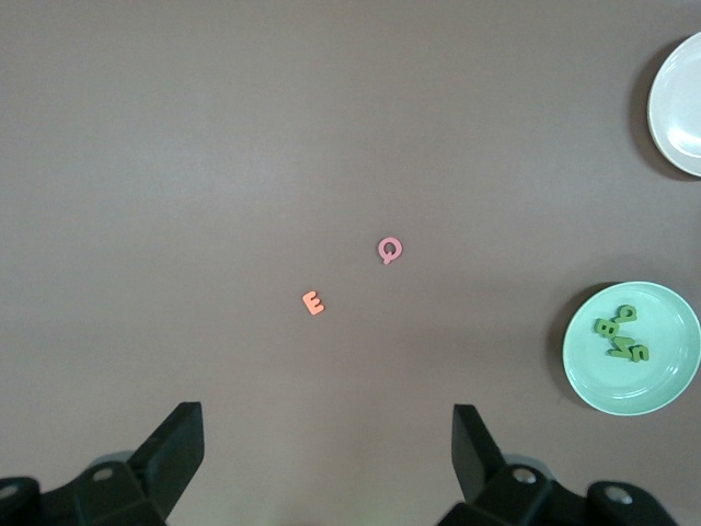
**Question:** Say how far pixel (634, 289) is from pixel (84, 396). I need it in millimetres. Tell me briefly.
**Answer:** Around 839 millimetres.

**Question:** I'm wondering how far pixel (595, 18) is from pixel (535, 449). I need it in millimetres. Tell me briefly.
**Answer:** ~631 millimetres

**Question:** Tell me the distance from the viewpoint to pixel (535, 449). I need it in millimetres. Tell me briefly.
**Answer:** The depth is 651 millimetres.

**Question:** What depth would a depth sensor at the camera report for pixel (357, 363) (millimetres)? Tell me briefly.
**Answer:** Looks like 639 millimetres.

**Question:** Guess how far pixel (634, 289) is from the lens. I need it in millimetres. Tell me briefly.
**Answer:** Pixel (634, 289) sits about 606 millimetres away.

